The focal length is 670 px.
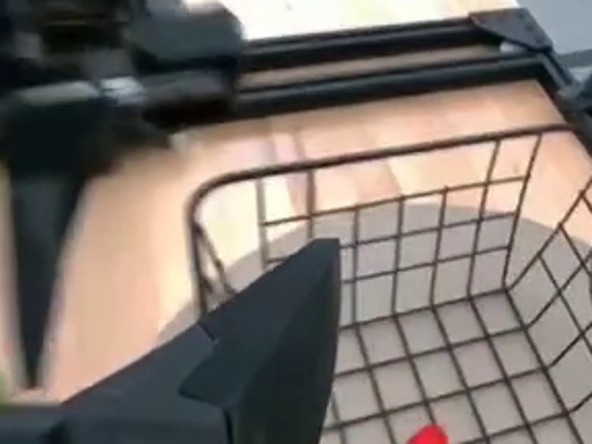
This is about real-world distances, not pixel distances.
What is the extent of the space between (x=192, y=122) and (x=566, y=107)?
384 mm

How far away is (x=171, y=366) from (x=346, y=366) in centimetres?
33.8

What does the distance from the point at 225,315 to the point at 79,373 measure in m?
0.344

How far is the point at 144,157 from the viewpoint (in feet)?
1.658

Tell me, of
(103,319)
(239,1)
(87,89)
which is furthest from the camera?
(239,1)

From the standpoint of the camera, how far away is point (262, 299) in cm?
8.6

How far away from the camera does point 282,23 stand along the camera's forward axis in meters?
0.611

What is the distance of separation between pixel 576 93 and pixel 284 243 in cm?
27.3

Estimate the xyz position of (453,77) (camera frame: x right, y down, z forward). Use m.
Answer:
(0.134, -0.124, 0.549)

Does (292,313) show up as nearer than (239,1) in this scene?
Yes

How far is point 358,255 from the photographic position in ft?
1.467

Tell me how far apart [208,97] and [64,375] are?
0.739 feet

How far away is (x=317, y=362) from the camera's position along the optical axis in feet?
0.306

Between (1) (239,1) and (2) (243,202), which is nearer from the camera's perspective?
(2) (243,202)

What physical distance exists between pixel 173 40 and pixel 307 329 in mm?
149

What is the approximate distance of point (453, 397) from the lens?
1.253 ft

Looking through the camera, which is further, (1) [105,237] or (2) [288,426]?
(1) [105,237]

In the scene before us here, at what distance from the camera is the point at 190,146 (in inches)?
20.11

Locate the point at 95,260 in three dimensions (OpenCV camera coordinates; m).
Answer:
(-0.124, 0.023, 0.449)

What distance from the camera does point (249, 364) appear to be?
0.069 metres

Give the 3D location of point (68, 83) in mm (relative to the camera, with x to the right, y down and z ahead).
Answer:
(-65, -41, 203)

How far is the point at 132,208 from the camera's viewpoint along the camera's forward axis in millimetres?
474

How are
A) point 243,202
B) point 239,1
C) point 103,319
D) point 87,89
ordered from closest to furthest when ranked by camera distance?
point 87,89, point 103,319, point 243,202, point 239,1
